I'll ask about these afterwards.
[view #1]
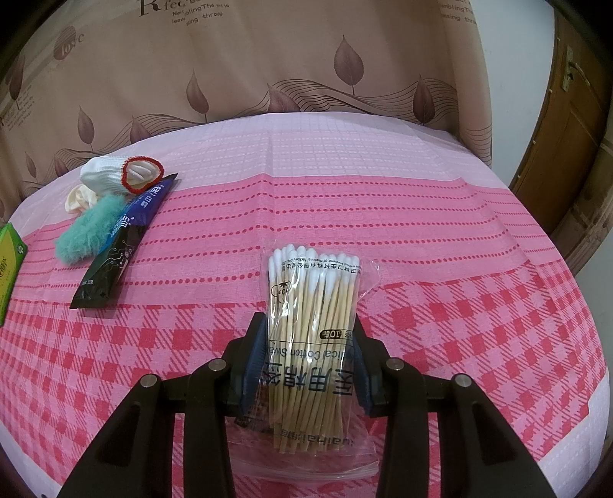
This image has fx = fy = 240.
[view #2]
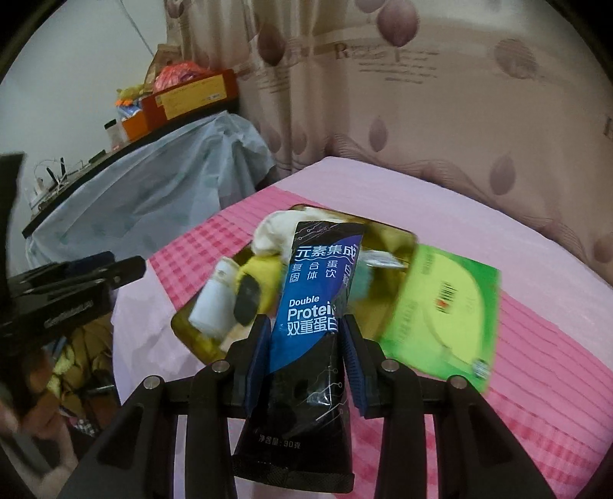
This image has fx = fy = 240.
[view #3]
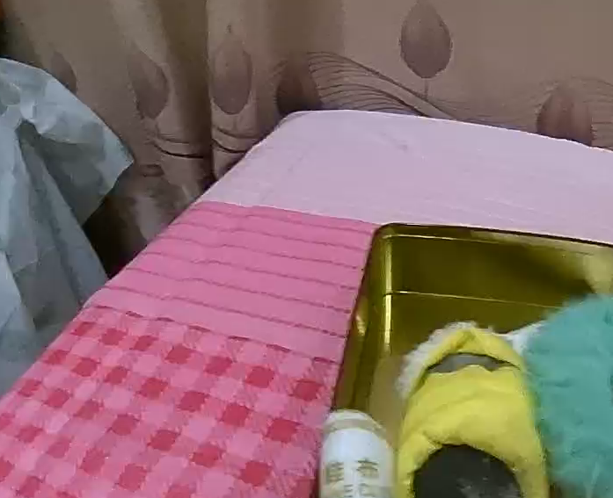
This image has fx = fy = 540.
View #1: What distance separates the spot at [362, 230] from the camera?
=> approximately 17.1 cm
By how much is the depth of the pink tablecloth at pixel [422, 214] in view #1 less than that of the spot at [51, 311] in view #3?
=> 52.2 cm
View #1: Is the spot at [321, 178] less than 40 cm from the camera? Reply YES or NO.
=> YES
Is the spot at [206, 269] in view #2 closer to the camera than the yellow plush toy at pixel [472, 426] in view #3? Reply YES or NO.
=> NO
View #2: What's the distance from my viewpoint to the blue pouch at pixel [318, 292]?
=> approximately 12.1 cm
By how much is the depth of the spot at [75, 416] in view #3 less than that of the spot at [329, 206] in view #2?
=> 14.8 cm
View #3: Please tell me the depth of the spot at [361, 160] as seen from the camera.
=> approximately 46.3 cm
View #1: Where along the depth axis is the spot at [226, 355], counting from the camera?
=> approximately 8.2 cm
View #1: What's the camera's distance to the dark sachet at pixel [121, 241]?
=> approximately 14.4 cm
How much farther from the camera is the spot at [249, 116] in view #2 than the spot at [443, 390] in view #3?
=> 57.9 cm
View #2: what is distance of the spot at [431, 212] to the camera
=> approximately 36.3 cm
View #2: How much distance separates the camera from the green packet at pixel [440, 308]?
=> approximately 16.1 cm
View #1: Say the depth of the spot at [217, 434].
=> approximately 4.7 cm
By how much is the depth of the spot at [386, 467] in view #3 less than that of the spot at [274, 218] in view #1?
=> 2.4 cm
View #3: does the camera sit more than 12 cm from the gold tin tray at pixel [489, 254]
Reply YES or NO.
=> YES
